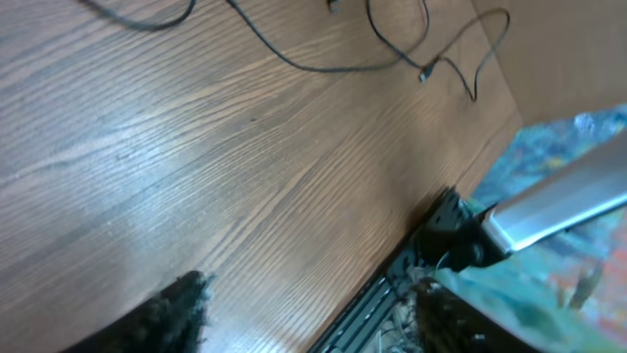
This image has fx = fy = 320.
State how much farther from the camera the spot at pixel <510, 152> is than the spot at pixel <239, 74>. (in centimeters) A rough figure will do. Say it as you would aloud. Fifty-three centimetres.
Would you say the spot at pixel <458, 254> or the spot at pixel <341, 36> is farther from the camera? The spot at pixel <341, 36>.
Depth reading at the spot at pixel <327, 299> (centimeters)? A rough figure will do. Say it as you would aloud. Forty-six centimetres.
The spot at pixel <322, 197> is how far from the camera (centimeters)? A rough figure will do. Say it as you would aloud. Forty-eight centimetres.
